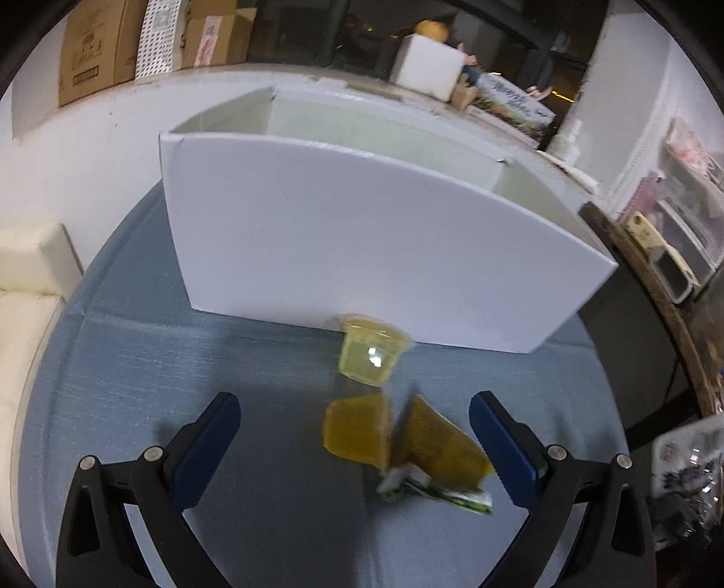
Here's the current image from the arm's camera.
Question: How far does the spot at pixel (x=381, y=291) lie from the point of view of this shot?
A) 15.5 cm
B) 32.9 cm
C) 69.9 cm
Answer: A) 15.5 cm

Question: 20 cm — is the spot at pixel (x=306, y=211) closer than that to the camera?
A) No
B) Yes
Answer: B) Yes

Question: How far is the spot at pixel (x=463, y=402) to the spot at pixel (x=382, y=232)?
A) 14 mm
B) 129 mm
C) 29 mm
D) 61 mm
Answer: B) 129 mm

